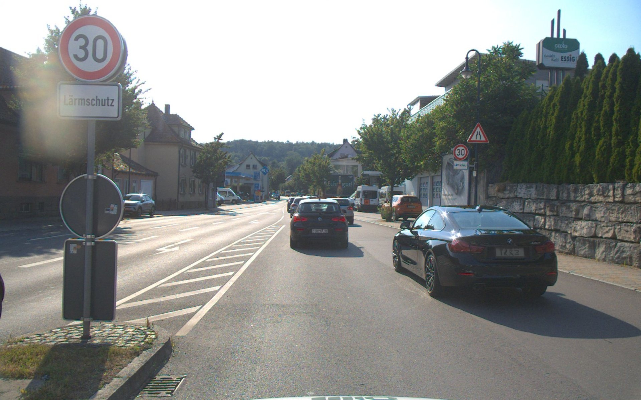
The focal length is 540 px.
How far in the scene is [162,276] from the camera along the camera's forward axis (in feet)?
34.9

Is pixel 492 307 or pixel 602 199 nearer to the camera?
pixel 492 307

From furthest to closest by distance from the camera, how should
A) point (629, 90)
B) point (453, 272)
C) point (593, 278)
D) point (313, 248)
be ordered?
point (313, 248)
point (629, 90)
point (593, 278)
point (453, 272)

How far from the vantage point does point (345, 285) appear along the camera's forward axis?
9.50 m

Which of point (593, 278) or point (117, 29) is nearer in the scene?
point (117, 29)

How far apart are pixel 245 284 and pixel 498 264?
444 cm

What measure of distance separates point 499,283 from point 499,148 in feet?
47.7

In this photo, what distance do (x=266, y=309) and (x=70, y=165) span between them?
25.8m

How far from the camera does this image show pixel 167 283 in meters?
9.78

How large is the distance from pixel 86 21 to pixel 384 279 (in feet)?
22.4

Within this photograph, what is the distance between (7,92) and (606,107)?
29.0 m

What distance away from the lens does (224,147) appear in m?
57.6

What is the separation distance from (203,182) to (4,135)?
3108cm

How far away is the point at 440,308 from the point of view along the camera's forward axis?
7592 mm

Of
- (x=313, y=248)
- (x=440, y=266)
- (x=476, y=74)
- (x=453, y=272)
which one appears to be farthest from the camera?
(x=476, y=74)

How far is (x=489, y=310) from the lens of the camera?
7.50m

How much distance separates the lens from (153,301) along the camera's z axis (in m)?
8.06

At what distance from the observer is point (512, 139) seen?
19770mm

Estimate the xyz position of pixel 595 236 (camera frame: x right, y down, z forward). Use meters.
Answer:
(6.90, 0.97, 13.80)

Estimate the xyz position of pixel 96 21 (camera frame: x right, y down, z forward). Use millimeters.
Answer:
(-2146, -1567, 5059)

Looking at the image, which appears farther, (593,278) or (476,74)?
(476,74)

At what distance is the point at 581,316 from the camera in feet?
23.4

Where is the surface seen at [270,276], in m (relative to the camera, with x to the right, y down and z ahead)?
(-1.08, 1.49, 10.52)
